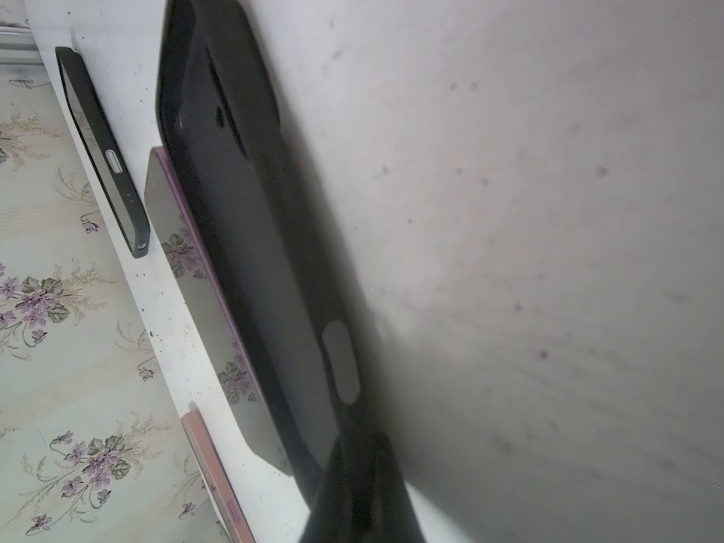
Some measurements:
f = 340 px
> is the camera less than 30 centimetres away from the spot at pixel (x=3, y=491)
no
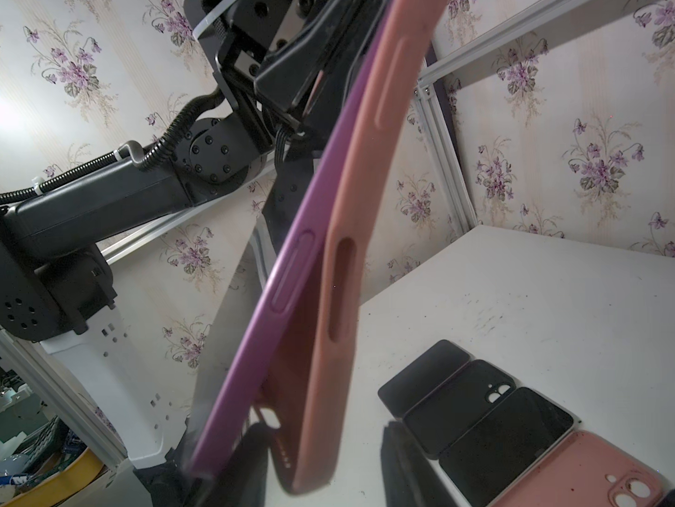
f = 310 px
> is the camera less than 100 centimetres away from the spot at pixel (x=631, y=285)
yes
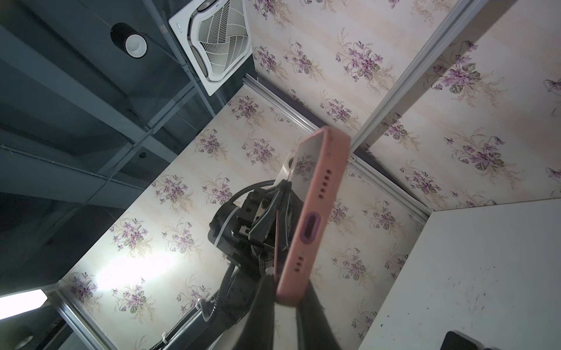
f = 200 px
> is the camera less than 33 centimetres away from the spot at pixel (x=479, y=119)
no
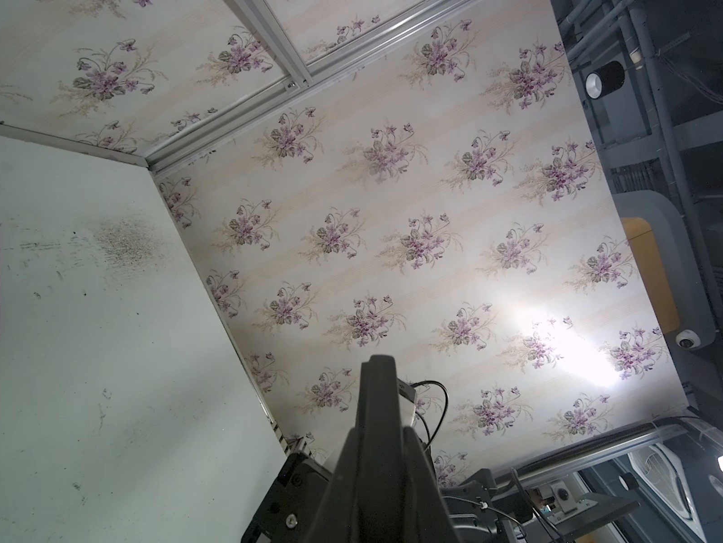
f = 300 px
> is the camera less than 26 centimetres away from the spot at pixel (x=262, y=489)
no
